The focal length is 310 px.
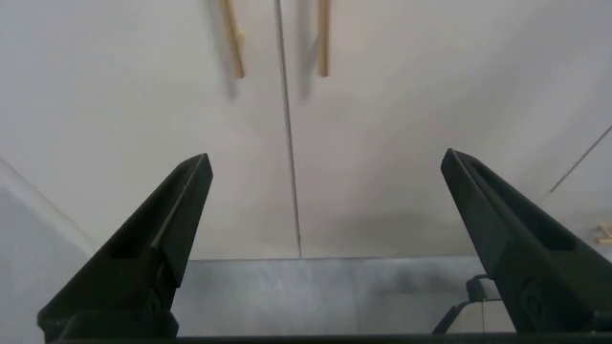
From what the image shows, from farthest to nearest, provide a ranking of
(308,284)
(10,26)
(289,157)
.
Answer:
(308,284)
(289,157)
(10,26)

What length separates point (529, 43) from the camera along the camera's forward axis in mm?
310

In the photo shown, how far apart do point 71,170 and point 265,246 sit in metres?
0.36

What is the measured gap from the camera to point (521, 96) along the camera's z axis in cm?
36.3

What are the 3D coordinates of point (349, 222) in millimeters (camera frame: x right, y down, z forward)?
(80, 85, 584)

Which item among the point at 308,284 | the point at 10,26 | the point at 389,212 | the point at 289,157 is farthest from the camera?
the point at 308,284

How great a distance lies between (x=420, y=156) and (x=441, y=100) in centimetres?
9.8

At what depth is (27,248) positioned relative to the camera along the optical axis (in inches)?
20.80

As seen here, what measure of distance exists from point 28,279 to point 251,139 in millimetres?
485

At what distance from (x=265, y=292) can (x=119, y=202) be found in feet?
1.37

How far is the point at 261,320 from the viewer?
2.411 feet

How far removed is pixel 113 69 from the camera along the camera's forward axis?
32.3cm

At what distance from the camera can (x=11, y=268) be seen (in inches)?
19.73

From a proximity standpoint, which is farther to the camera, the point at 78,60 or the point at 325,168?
the point at 325,168

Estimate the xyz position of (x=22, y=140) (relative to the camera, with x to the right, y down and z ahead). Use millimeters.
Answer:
(-377, -48, 403)

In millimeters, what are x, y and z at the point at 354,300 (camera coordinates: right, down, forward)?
(116, 302, 757)

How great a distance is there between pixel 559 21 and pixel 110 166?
567 mm

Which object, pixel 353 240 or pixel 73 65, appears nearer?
pixel 73 65

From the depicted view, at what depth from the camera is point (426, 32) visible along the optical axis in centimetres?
29.9

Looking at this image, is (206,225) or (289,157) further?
(206,225)

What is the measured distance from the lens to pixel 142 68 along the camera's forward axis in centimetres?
32.4

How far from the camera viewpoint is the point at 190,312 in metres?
0.75

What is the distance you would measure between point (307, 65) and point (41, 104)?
31.6 centimetres
